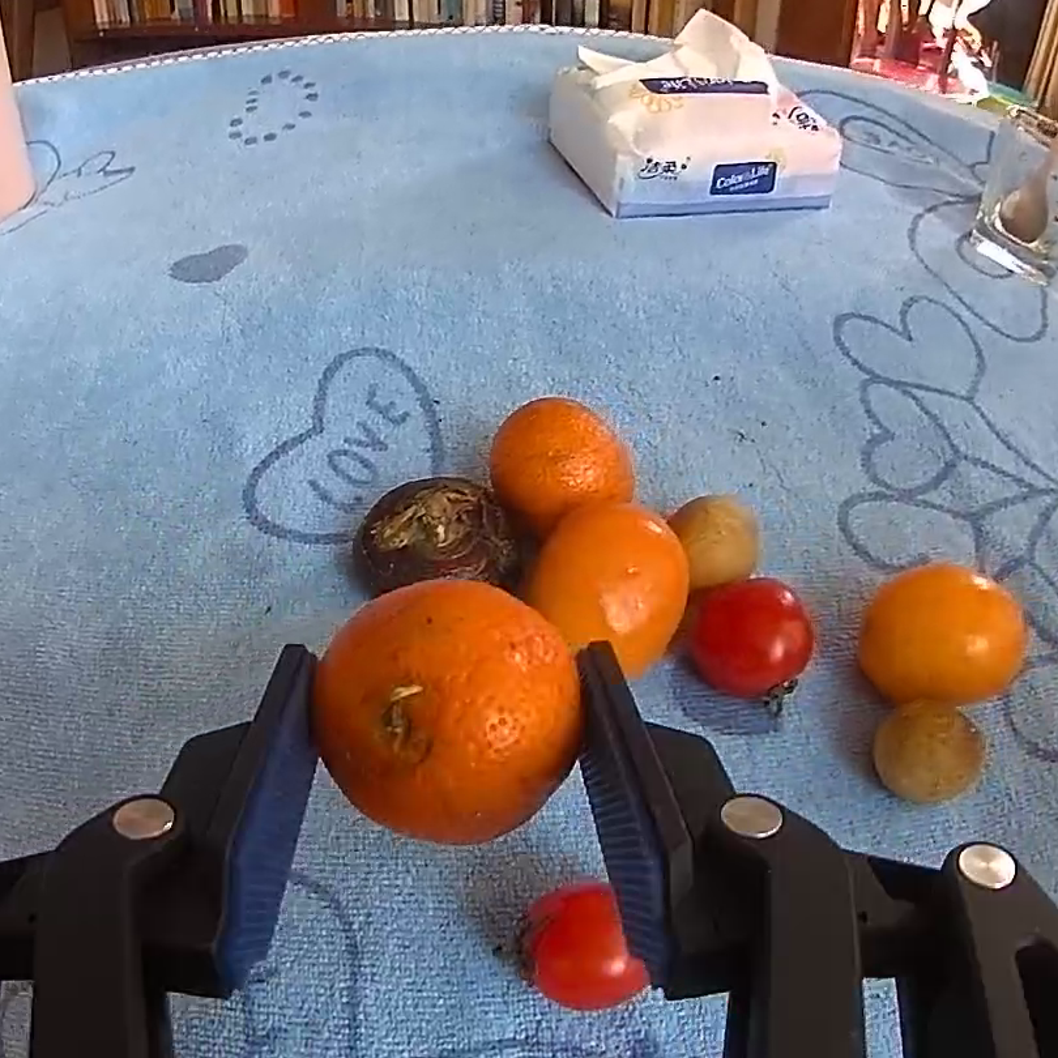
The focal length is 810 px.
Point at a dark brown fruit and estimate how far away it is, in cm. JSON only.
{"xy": [439, 533], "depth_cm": 18.9}
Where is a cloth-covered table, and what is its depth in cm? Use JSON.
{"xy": [64, 513], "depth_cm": 21.8}
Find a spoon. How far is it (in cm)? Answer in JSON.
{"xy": [1037, 200], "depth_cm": 30.7}
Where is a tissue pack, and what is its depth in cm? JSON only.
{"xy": [698, 141], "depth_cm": 32.3}
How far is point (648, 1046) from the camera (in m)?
0.121
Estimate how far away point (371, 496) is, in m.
0.226
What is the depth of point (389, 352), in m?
0.270
